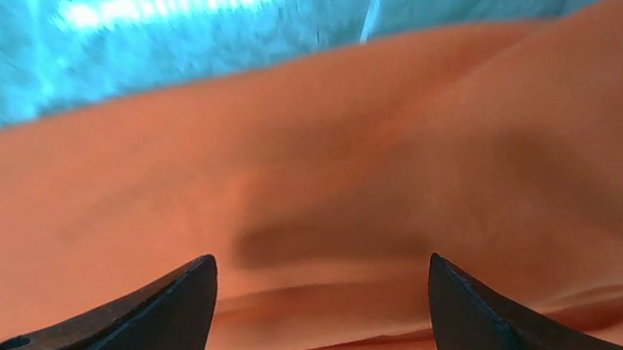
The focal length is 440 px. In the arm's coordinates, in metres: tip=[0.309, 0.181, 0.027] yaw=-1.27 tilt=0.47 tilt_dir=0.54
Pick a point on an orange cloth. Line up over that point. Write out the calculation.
Orange cloth: pixel (512, 150)
Spot straight below the gripper: (326, 248)
Offset right in the image: about 0.061 m
Offset up in the image: about 0.040 m
Image right, in the arm's axes = (cos(yaw), sin(yaw)) = (cos(-1.27), sin(-1.27)) = (0.296, -0.955)
Image up, in the arm's axes = (-sin(yaw), cos(yaw)) = (0.955, 0.296)
Move = offset right * image right + offset up * image up = 0.061 * (0.296, -0.955) + 0.040 * (0.955, 0.296) = (0.056, -0.046) m
Goal = tip + move = (0.309, 0.181) + (0.056, -0.046) = (0.365, 0.135) m
Length of the move = sqrt(0.056^2 + (-0.046)^2) = 0.072 m
Already lined up (within 0.02 m)? 0.072 >= 0.02, so no
